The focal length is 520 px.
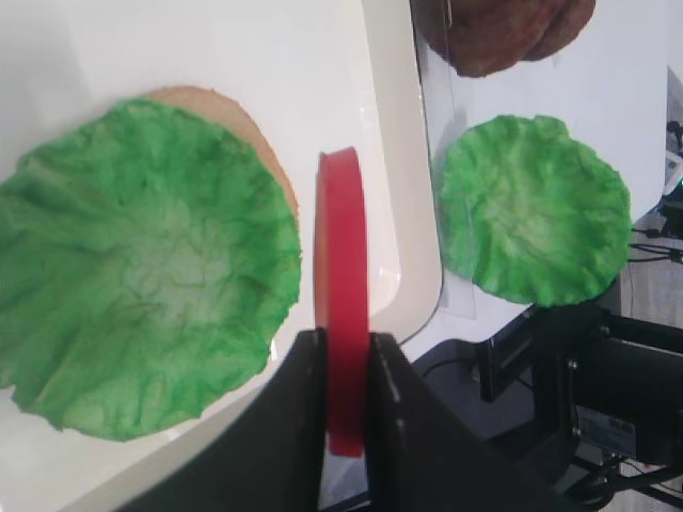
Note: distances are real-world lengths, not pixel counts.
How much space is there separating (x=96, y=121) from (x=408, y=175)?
0.556 ft

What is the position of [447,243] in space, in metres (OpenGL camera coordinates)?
(0.065, -0.007, -0.326)

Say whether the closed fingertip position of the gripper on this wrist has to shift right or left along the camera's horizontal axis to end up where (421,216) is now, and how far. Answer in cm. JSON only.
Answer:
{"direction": "right", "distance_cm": 4.4}

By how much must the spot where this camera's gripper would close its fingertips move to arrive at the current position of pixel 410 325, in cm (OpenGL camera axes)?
(3.7, -2.5, -17.7)

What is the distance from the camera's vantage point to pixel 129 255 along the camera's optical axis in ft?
0.60

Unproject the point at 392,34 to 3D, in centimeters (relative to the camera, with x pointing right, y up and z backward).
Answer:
(2.5, 10.2, -27.0)

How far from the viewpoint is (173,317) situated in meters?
0.20

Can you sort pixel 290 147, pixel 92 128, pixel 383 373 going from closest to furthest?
pixel 383 373
pixel 92 128
pixel 290 147

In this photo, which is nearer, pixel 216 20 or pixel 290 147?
pixel 216 20

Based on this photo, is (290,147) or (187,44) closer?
(187,44)

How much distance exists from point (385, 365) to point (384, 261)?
0.694ft

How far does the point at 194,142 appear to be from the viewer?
196mm

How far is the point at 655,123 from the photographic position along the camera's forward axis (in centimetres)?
58.5

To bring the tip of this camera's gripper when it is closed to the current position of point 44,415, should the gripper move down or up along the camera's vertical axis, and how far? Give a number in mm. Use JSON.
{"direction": "down", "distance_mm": 30}

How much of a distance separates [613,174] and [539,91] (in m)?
0.16

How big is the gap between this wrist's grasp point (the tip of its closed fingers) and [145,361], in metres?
0.10

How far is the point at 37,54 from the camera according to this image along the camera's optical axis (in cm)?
17.7

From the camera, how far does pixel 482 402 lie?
1.66 m

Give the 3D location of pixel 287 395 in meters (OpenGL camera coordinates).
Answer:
(-0.009, -0.027, -0.087)

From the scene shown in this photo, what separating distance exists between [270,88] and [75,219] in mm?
107

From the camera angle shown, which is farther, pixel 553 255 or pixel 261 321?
pixel 553 255

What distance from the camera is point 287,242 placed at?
0.23 metres

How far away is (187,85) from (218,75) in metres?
0.01

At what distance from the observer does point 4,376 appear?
160 millimetres

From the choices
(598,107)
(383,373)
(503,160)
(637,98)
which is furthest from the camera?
(637,98)

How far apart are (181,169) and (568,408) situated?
16.95 inches

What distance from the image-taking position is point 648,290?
254.0 cm
